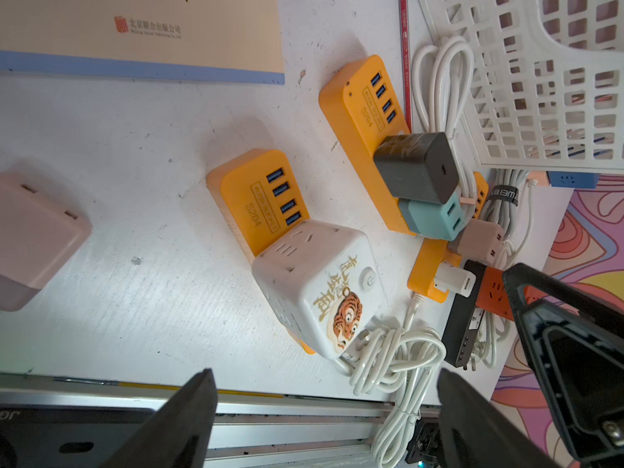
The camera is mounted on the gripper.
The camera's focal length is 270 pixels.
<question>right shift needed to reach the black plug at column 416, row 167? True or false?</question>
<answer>true</answer>
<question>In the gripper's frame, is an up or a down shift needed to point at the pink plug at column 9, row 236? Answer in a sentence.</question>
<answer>It's up in the gripper's frame.</answer>
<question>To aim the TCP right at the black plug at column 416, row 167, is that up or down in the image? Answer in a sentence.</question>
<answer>I'd say up.</answer>
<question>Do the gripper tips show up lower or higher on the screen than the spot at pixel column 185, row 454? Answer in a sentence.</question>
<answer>In the photo, the gripper tips appear higher than the spot at pixel column 185, row 454.</answer>
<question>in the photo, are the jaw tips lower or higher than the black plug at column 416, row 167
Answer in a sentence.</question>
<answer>In the photo, the jaw tips appear lower than the black plug at column 416, row 167.</answer>
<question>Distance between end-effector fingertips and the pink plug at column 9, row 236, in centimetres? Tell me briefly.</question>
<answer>About 14.7 cm from the pink plug at column 9, row 236.</answer>
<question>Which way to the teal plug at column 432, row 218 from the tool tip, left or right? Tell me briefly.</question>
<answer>Right for the teal plug at column 432, row 218.</answer>
